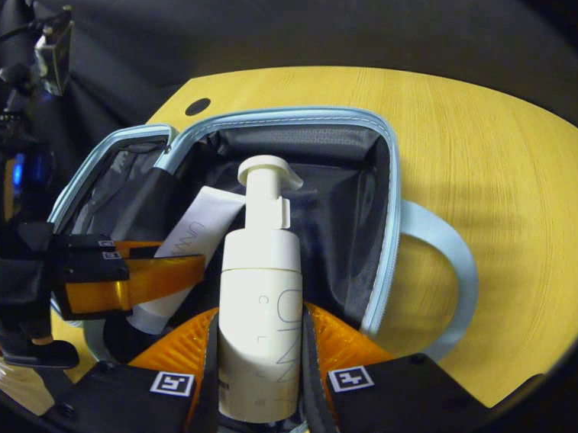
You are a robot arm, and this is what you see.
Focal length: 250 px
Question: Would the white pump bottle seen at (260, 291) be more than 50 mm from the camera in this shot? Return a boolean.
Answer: True

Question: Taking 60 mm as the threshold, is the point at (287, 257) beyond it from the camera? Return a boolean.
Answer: True

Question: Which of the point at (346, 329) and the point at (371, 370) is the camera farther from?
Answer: The point at (346, 329)

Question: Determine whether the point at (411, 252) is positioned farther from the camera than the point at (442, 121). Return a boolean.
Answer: False

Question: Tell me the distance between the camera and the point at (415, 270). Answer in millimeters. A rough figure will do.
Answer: 234 mm

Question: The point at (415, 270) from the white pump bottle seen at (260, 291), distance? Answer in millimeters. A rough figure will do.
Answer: 193 mm

